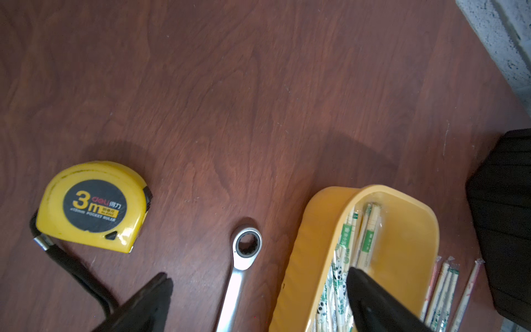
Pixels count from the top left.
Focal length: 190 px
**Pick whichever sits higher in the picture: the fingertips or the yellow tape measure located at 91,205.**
The yellow tape measure located at 91,205

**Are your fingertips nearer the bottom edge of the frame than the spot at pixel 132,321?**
No

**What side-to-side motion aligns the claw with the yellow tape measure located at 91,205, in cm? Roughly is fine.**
Left 11 centimetres

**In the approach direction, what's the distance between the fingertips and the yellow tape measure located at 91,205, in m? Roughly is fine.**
0.04 metres

